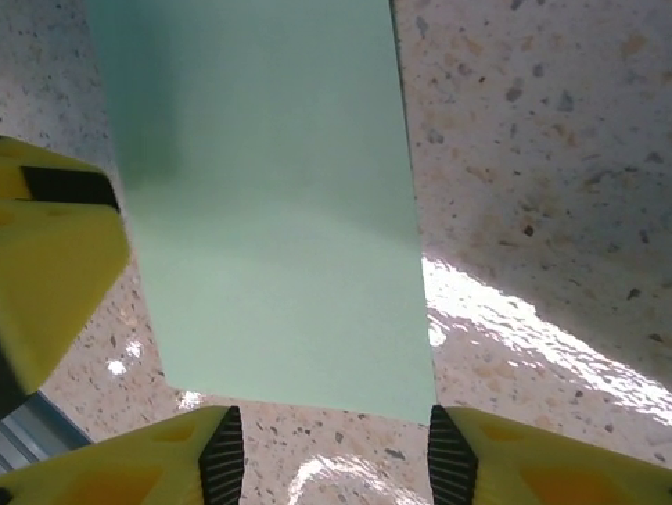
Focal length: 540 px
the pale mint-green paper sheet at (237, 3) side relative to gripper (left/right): Left
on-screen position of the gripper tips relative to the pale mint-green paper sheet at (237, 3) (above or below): Below
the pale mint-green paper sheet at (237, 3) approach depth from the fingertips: 81 mm
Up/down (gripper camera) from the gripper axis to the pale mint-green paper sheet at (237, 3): Up
